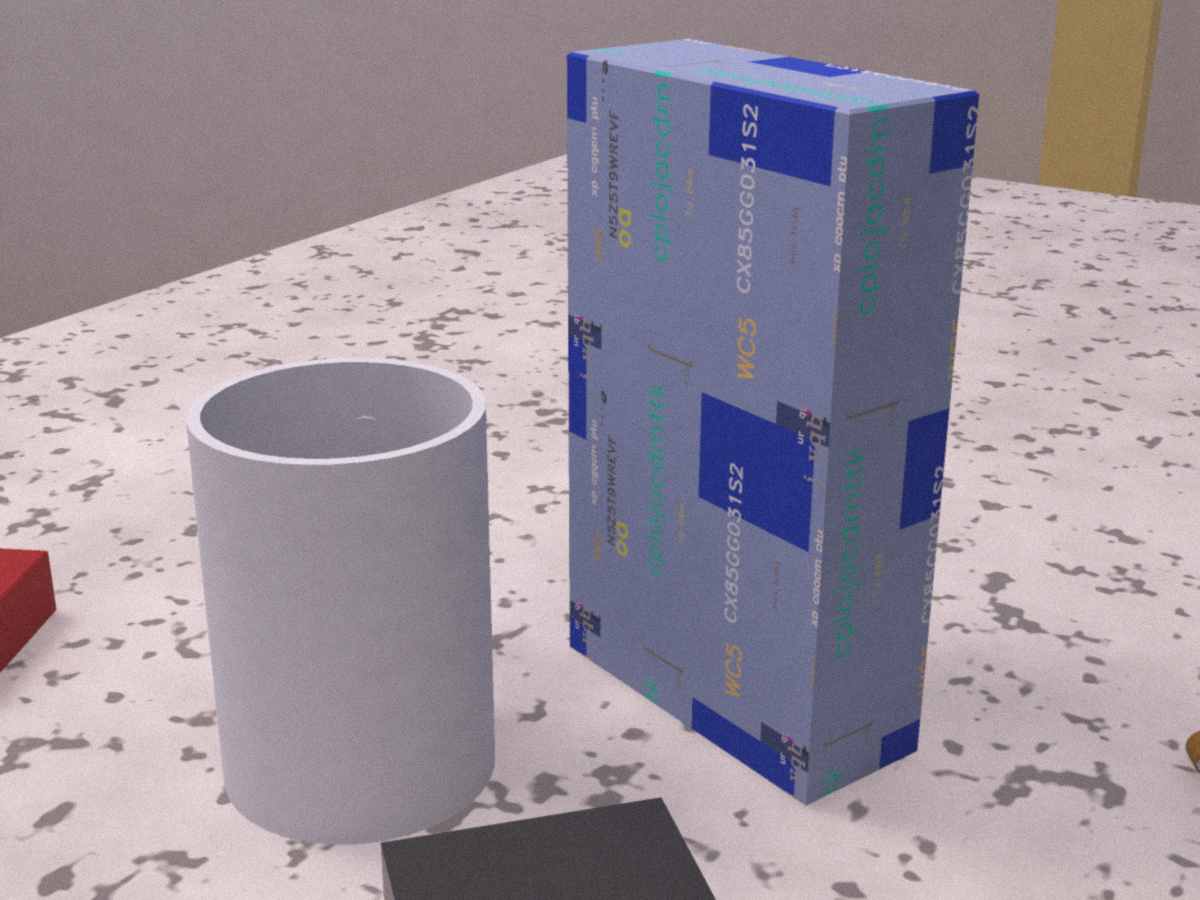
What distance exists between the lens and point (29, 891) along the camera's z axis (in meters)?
0.350

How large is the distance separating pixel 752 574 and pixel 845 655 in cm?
2.9

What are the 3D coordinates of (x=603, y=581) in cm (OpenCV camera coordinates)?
(0.1, 3.6, 42.8)

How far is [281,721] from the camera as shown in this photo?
0.356 m

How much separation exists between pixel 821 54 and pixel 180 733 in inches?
113.04

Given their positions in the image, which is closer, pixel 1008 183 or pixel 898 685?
pixel 898 685

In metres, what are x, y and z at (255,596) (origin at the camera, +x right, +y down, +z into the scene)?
(-0.075, 0.032, 0.345)

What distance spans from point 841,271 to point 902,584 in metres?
0.086

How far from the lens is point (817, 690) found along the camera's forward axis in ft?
1.206

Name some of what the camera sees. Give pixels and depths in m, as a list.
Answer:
- mug (347, 594): 0.341 m

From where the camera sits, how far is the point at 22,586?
446 mm

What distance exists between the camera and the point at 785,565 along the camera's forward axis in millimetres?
364

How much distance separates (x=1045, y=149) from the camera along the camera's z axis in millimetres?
2772

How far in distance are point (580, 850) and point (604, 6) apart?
2962mm

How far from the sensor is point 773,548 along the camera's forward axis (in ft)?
1.202

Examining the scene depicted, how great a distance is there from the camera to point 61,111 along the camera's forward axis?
10.458 feet

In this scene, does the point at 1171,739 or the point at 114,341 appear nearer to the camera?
the point at 1171,739

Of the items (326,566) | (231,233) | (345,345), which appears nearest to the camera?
(326,566)
